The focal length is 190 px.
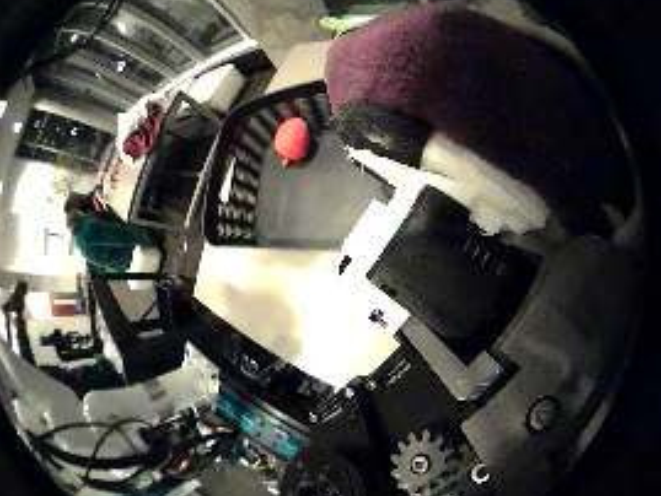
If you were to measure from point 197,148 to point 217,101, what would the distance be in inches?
21.55

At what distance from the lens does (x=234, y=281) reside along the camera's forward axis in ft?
1.360

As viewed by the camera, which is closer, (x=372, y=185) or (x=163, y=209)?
(x=372, y=185)

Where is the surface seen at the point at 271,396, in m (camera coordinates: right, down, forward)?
(-0.129, 0.352, 0.344)

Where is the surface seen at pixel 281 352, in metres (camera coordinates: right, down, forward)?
(-0.105, 0.234, 0.367)

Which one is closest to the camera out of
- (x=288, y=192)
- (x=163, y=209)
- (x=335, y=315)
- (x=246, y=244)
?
(x=246, y=244)

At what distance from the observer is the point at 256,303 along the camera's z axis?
0.393m

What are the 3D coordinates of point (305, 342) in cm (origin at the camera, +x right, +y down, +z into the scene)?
(-4.7, 19.7, 35.5)

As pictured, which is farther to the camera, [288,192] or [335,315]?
[288,192]

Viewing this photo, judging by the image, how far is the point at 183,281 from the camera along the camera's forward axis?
3.344 ft

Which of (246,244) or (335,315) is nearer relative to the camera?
(246,244)

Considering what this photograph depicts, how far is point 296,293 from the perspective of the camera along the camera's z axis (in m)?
0.370

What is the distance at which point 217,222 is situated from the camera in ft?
1.009

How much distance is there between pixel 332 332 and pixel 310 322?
0.049 m

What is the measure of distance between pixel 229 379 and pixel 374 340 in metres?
0.341

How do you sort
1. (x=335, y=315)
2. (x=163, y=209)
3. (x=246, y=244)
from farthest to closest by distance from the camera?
(x=163, y=209) > (x=335, y=315) > (x=246, y=244)

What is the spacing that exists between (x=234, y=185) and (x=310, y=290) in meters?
0.273

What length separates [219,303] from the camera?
1.386ft

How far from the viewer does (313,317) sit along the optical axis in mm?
356

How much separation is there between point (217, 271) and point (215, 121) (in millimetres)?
1364

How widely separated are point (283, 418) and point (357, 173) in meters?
0.532

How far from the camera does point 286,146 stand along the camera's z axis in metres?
0.323

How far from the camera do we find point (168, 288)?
3.008 feet
